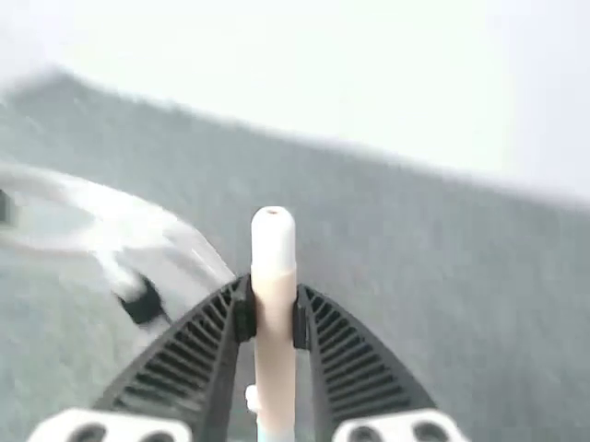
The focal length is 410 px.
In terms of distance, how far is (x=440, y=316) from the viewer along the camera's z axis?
0.375 metres

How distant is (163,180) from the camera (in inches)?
23.54

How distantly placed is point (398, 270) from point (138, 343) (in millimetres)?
257

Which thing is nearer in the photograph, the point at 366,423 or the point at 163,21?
the point at 366,423

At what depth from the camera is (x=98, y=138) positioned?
0.677 meters

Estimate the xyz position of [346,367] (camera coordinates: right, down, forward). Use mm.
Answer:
(10, 33, 94)

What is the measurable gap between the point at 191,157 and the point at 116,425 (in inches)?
23.06

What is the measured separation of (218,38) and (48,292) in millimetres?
345

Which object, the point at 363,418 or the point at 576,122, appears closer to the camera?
the point at 363,418

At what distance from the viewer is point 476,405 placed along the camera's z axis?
32.3cm

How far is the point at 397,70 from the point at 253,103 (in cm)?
19.7

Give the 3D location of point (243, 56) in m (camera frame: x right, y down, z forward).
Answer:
(-0.071, -0.197, 0.496)

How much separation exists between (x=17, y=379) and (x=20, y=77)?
1.961 ft

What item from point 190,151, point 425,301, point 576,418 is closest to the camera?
point 576,418

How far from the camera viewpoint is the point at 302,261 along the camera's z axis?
44.2 cm

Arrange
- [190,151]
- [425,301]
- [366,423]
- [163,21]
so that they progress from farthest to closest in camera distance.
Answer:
1. [190,151]
2. [163,21]
3. [425,301]
4. [366,423]

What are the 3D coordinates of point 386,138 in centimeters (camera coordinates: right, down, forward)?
(9.8, -9.8, 49.2)

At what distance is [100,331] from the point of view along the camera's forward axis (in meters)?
0.410

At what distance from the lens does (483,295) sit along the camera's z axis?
38.8 centimetres

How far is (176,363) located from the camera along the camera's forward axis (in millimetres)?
94

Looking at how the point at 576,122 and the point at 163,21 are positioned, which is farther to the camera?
the point at 163,21

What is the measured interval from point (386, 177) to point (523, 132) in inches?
5.92

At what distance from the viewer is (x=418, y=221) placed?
457 millimetres
